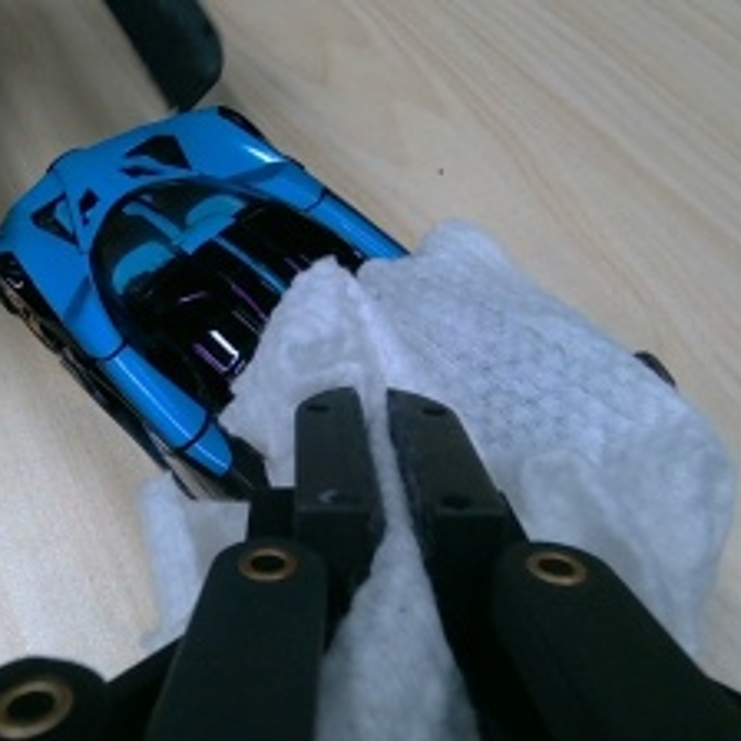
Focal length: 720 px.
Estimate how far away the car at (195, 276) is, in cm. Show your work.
Real size ≈ 6.9 cm
Endpoints: (95, 400), (291, 158)
Size in pixels = √((291 − 95)² + (400 − 158)²) = 311 px
Depth = focal length × real size / size in pixels = 720 × 6.9 / 311 = 16.0 cm
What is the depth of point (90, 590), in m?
0.135
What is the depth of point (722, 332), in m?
0.161
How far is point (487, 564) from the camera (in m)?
0.075
